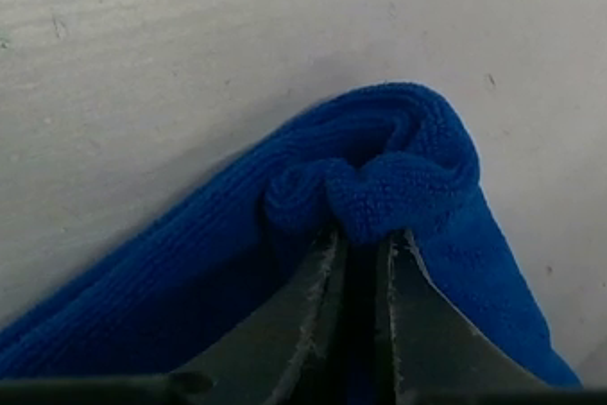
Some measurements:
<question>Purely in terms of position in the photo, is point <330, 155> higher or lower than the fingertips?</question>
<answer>Higher.</answer>
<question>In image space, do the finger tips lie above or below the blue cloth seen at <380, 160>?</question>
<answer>Below.</answer>
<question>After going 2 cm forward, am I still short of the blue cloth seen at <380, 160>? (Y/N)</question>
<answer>N.</answer>
